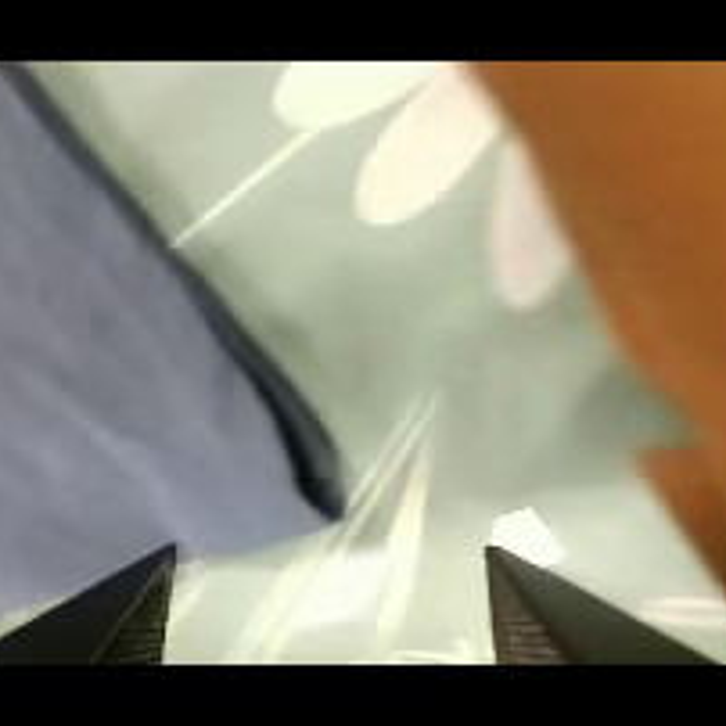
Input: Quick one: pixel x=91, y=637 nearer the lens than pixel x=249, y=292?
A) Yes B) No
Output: A
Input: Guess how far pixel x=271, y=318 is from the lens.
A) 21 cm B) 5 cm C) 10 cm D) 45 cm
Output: A
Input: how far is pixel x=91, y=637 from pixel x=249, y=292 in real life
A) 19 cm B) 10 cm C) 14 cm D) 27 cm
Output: B
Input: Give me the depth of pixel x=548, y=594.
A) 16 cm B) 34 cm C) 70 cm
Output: A
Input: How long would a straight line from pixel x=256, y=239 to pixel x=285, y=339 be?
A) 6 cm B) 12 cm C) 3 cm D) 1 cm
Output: C
